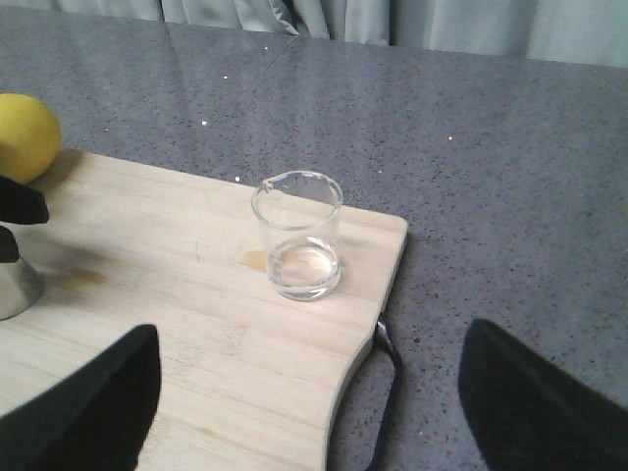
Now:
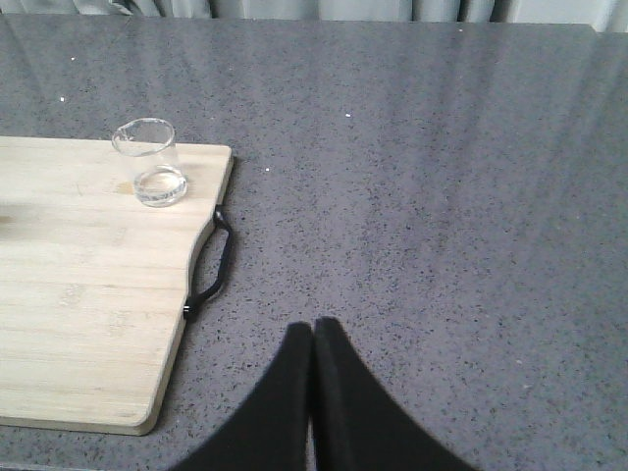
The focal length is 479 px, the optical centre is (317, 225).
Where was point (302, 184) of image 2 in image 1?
[513, 299]
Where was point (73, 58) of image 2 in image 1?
[225, 77]
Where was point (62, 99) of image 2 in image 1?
[204, 123]
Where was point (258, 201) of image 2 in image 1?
[441, 314]
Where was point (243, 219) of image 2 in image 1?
[417, 341]
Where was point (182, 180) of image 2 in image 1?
[335, 264]
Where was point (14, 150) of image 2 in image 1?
[134, 181]
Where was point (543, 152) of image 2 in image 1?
out of view
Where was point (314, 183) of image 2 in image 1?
[533, 299]
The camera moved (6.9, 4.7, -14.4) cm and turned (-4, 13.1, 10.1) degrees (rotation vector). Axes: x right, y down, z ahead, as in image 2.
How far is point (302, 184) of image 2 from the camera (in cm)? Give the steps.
Match in image 1: (513, 299)
Lens distortion: small
Corrected for the turn = (513, 299) rotated by (4, -13.1, -10.1) degrees = (400, 238)
Parallax in x = 400 - 302 = 98 px
Pixels from centre = 400 - 317 = 83 px
Depth = (focal length * move right - pixels from centre * move ahead) / parallax = (479 * 6.9 - 83 * (-14.4)) / 98 = (3305.1 - (-1195.2)) / 98 = 4500.3 / 98 = 45.9 cm
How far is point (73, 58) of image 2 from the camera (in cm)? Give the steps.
Match in image 1: (225, 77)
Lens distortion: small
Corrected for the turn = (225, 77) rotated by (4, -13.1, -10.1) degrees = (69, 56)
Parallax in x = 69 - 73 = -4 px, too small to triangulate
Estimated depth ~ 63.5 cm
